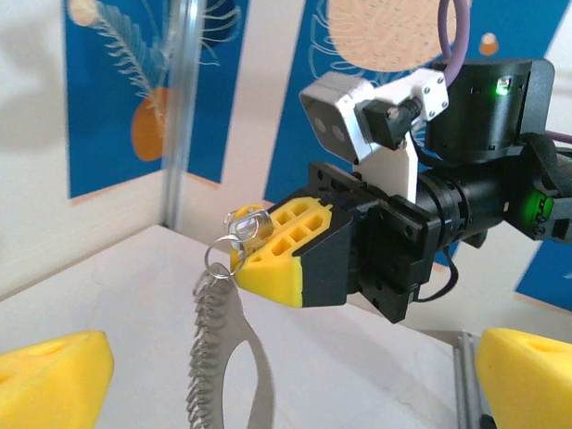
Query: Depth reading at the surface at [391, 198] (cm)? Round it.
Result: approximately 21 cm
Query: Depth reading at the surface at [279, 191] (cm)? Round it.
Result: approximately 81 cm
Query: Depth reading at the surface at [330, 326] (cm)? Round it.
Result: approximately 68 cm
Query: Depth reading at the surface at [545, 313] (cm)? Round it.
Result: approximately 68 cm
